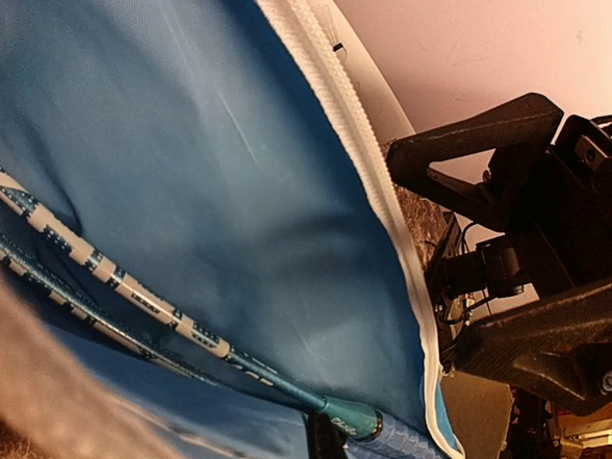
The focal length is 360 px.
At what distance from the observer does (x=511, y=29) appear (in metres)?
0.51

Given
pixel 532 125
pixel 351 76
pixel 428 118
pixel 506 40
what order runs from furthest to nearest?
pixel 428 118
pixel 506 40
pixel 351 76
pixel 532 125

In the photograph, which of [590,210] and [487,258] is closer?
[590,210]

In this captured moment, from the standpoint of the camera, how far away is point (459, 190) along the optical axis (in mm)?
132

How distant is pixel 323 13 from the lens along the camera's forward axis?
0.39 metres

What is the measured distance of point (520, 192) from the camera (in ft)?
0.46

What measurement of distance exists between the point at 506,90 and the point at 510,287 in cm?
37.7

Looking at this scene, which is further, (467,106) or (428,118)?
(428,118)

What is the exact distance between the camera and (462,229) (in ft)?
2.34

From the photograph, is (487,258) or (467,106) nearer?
(487,258)

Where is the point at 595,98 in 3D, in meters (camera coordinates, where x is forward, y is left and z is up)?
(0.483, -0.540, 0.247)

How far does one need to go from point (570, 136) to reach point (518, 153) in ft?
0.09

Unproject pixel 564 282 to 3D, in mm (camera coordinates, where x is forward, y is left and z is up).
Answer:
(120, -107, -21)

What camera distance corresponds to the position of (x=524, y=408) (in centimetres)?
272.6

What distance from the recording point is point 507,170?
0.450ft

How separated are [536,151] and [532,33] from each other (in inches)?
23.15

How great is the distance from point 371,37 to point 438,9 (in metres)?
0.15

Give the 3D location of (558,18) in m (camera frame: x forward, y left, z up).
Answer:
(0.454, -0.456, 0.383)

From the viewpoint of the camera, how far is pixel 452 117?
635mm

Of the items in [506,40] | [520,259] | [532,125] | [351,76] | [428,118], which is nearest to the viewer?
[532,125]

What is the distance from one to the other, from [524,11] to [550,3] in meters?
0.06

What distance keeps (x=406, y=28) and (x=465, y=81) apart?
6.10 inches

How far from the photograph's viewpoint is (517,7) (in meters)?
0.49
